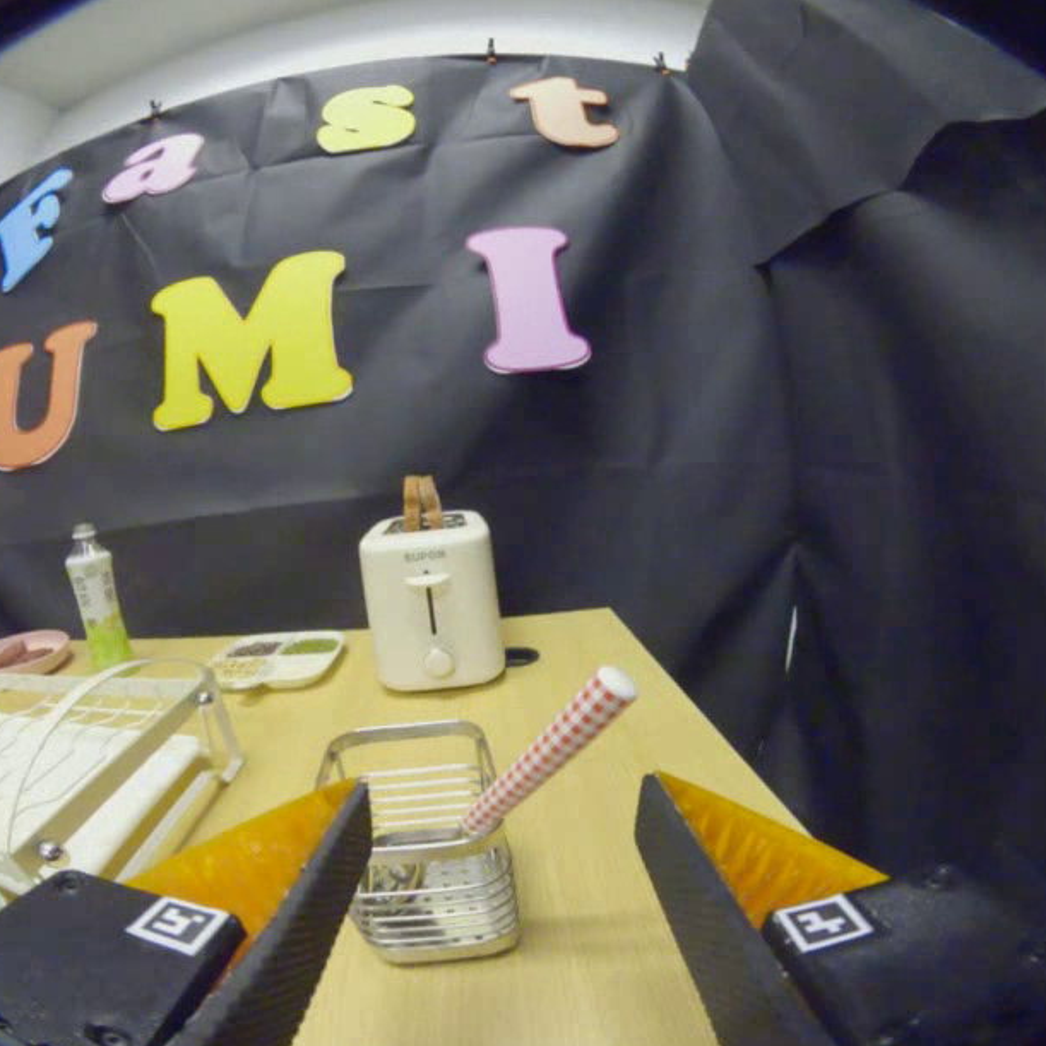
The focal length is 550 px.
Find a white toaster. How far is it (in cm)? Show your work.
Position in the image: (423, 569)
Endpoints: (367, 609), (495, 593)
Apparent span = sqrt((495 - 367)**2 + (609 - 593)**2) = 129 px
Physical span ~ 11.2 cm
Distance from the camera = focal length * physical span / apparent span = 550 * 11.2 / 129 = 47.8 cm
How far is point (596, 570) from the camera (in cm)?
82.3
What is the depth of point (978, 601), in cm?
42.9
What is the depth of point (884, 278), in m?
0.450
